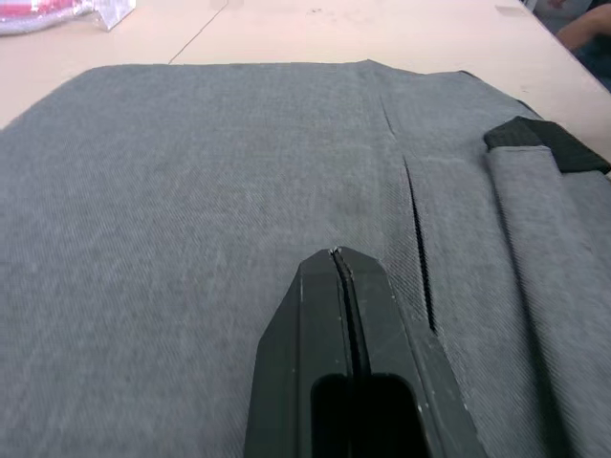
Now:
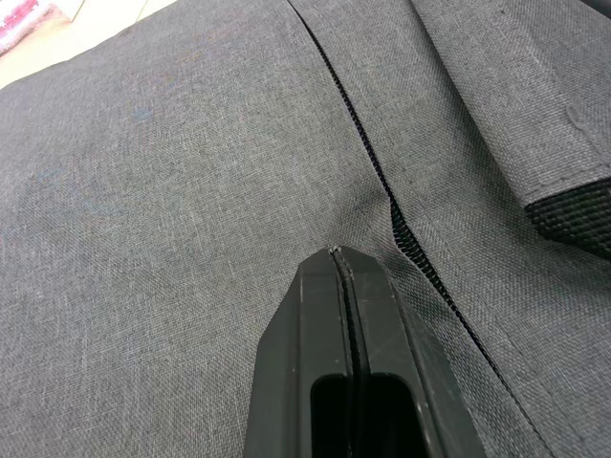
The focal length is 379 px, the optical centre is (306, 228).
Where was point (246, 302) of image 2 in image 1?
hidden
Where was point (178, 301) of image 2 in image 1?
hidden
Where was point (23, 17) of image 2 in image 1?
[64, 7]
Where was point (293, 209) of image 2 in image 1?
hidden
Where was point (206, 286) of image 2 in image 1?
hidden
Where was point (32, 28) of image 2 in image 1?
[71, 20]
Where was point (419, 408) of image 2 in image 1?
on the gripper
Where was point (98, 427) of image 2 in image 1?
out of view
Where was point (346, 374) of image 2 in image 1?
on the gripper
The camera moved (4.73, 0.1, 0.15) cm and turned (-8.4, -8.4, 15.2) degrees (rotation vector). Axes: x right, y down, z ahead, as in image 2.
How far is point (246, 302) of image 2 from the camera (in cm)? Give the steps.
Same point in image 1: hidden, so can't triangulate
Depth ≈ 9.6 cm
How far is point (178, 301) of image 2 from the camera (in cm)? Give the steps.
Same point in image 1: hidden, so can't triangulate
Depth ≈ 9.9 cm
